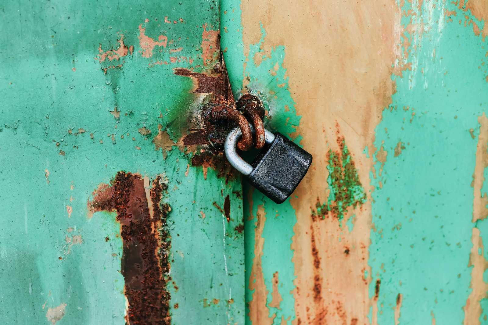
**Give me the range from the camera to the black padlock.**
27.9 centimetres

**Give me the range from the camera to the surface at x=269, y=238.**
32.6 centimetres

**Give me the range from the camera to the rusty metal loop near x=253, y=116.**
28.1 centimetres

